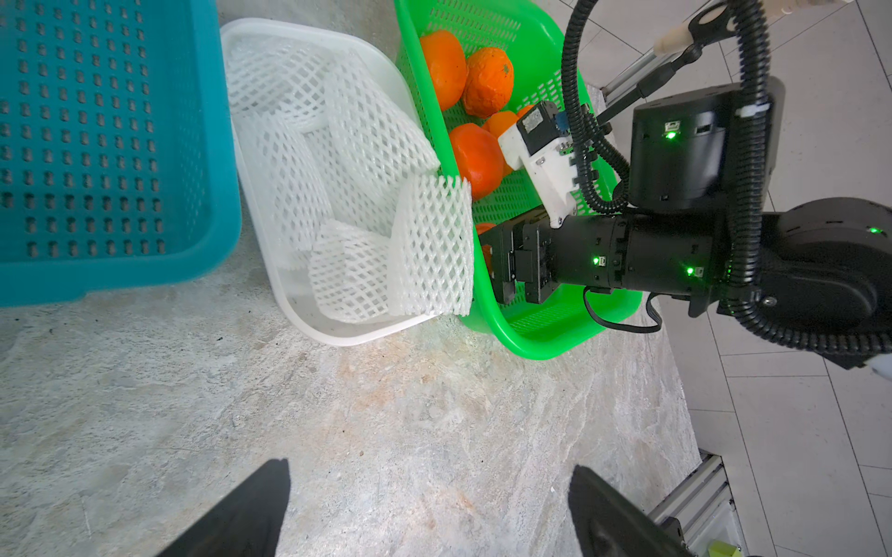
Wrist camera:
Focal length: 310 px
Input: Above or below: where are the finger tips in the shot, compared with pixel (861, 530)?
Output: above
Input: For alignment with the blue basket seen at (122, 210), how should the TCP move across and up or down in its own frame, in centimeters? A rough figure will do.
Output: 22 centimeters left and 4 centimeters up
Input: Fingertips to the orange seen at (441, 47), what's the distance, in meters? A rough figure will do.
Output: approx. 0.37 meters
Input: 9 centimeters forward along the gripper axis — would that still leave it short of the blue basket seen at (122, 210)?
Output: yes
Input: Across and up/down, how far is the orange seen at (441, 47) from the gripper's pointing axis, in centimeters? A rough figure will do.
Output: 1 centimeter right and 15 centimeters up
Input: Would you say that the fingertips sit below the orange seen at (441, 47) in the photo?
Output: yes
